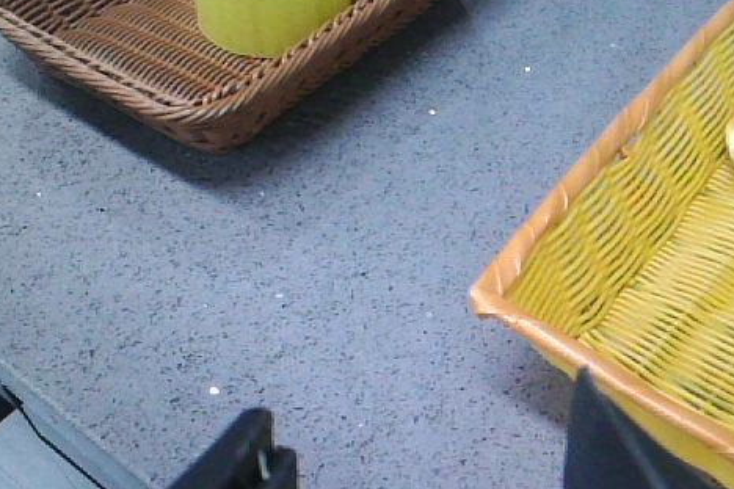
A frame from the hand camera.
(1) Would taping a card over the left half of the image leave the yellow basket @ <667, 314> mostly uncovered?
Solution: yes
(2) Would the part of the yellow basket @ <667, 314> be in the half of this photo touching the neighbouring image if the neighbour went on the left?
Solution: no
